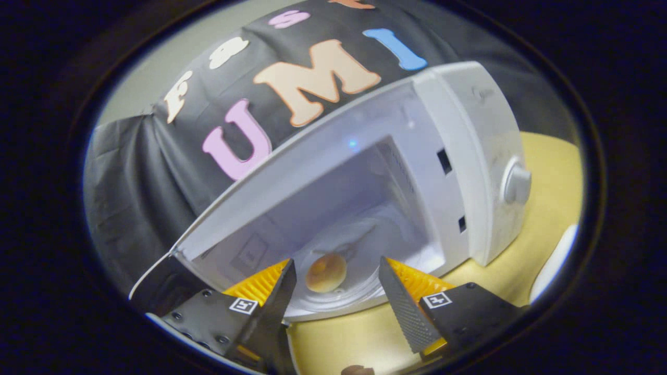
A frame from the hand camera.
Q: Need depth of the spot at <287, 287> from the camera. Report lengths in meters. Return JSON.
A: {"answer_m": 0.105}
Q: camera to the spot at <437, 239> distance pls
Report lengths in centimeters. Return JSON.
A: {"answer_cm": 14.5}
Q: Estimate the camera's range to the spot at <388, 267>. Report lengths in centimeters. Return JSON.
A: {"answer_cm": 11.4}
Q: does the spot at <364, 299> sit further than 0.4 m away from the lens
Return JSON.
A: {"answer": false}
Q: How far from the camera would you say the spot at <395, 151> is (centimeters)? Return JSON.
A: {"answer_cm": 12.2}
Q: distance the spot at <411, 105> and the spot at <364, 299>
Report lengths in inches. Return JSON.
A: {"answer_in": 9.3}
